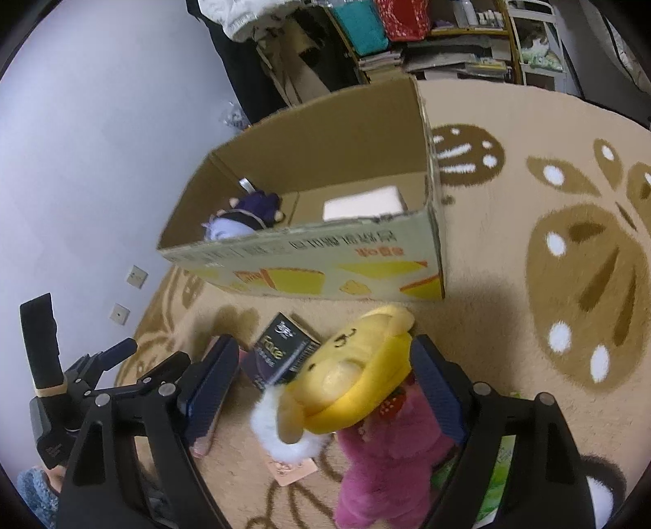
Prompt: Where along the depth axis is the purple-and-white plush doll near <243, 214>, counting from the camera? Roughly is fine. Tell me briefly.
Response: The purple-and-white plush doll near <243, 214> sits about 27 cm away.

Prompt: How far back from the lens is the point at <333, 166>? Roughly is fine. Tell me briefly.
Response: It's 26 cm away.

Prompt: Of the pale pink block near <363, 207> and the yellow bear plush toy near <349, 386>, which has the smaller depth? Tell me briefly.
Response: That's the yellow bear plush toy.

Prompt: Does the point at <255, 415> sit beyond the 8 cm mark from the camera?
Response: Yes

